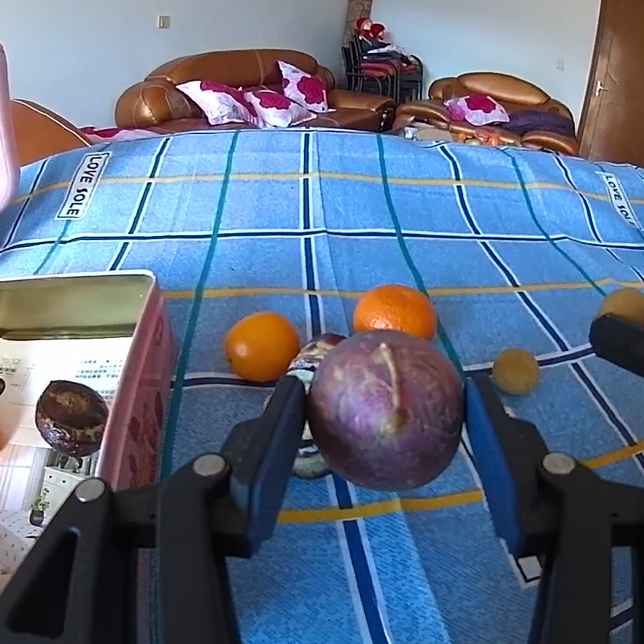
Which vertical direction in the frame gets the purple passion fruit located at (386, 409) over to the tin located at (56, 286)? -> up
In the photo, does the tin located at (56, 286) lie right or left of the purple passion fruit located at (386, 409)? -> left
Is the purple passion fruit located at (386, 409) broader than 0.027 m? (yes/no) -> yes
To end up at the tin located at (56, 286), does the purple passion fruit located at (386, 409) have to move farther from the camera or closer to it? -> farther
